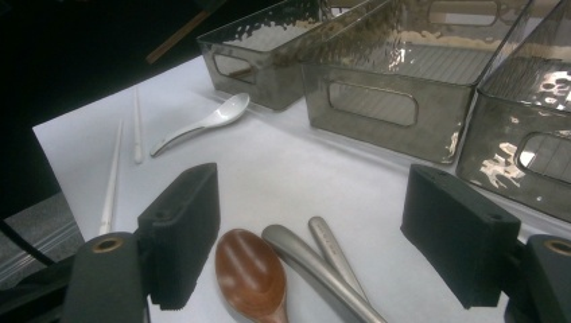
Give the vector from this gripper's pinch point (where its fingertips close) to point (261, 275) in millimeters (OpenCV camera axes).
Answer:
(-23, 64, 69)

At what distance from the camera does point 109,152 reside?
358 mm

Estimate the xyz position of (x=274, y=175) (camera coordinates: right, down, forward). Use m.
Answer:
(-0.010, 0.013, 0.278)

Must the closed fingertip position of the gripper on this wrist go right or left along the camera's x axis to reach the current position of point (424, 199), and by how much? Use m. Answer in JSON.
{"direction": "right", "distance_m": 0.034}

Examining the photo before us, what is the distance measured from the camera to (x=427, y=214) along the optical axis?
0.291 feet

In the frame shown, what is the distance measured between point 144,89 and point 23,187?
1.065 m

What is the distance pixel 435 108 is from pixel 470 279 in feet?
0.580

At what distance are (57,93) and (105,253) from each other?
124.3 cm

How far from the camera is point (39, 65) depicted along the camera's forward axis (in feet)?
3.130

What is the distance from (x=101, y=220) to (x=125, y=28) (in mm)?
982

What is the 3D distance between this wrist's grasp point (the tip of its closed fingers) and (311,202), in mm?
136

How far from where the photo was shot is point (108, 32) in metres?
0.996

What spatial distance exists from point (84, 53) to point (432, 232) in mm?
1229

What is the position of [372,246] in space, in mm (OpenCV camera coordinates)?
(61, 60, 205)

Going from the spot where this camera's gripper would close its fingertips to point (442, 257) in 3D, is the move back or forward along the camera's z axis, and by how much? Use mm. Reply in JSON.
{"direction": "back", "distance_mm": 29}

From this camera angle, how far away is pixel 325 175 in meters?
0.267

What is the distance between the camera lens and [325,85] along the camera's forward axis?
0.276m

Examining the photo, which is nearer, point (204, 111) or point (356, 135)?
point (356, 135)

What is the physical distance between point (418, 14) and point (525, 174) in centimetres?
33.0

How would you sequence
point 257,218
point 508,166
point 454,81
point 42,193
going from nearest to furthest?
point 508,166
point 257,218
point 454,81
point 42,193

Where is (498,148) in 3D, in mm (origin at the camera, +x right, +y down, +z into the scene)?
(143, -9, 194)

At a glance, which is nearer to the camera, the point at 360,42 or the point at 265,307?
the point at 265,307

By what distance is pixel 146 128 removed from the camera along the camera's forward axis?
1.280 ft

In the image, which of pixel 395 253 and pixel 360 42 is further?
pixel 360 42

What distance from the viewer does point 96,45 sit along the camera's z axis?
998 millimetres

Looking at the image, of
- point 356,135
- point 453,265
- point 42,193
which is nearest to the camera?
point 453,265

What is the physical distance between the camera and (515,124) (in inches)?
7.01
